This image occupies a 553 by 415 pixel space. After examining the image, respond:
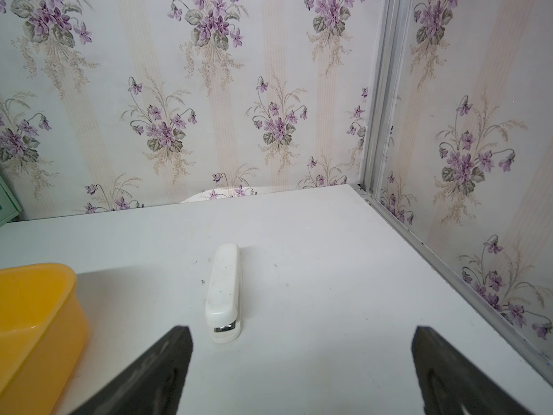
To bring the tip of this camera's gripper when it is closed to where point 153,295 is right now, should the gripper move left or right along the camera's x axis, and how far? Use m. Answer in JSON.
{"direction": "left", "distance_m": 0.150}

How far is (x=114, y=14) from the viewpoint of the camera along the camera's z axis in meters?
0.378

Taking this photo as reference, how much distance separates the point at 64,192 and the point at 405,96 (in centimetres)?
67.6

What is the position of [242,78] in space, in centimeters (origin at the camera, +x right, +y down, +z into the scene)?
(-6.0, -22.3, 43.5)

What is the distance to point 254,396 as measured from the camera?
190 millimetres

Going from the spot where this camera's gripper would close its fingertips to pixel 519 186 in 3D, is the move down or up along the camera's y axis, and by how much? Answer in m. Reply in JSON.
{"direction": "up", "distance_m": 0.073}

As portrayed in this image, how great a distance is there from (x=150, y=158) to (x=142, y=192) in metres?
0.074

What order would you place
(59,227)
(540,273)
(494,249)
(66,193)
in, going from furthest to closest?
(66,193), (59,227), (494,249), (540,273)

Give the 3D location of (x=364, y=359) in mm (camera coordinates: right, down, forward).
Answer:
(81, 130, 207)

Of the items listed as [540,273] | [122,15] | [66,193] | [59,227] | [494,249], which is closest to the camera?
[540,273]

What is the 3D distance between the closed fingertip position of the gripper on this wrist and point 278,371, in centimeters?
13.7

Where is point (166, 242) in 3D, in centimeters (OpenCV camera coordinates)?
(-16.6, 5.0, 37.2)

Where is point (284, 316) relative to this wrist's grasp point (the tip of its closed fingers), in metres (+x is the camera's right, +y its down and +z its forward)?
(0.001, 0.058, 0.154)

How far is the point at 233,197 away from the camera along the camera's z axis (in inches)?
21.18

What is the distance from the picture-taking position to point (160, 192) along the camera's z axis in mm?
511

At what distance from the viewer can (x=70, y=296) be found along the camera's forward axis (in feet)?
0.695

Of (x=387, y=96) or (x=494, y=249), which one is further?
(x=387, y=96)

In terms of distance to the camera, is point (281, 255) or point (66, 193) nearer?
point (281, 255)

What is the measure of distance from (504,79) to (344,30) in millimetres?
275

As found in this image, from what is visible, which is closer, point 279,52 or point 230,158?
point 279,52

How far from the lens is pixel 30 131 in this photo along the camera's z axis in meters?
0.435

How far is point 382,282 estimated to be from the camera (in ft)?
0.926

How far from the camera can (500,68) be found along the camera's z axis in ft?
0.831

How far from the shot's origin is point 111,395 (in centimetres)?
6.9

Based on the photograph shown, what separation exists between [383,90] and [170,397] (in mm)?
530

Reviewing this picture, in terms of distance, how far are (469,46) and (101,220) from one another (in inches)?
24.86

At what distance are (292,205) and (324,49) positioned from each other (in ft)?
0.921
